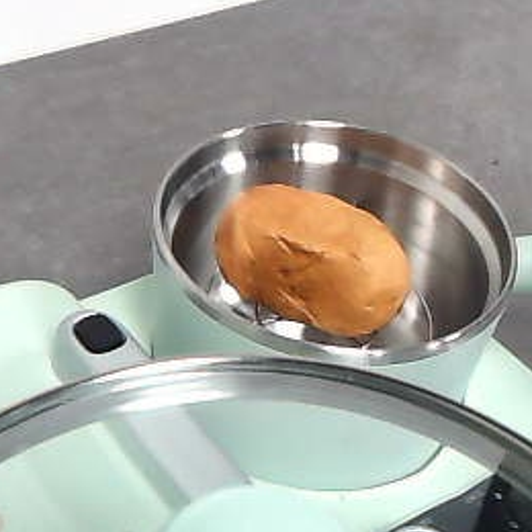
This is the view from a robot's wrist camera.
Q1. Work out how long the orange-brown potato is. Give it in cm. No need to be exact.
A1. Approximately 9 centimetres.

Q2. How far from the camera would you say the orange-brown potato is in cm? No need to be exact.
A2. It's about 39 centimetres away.

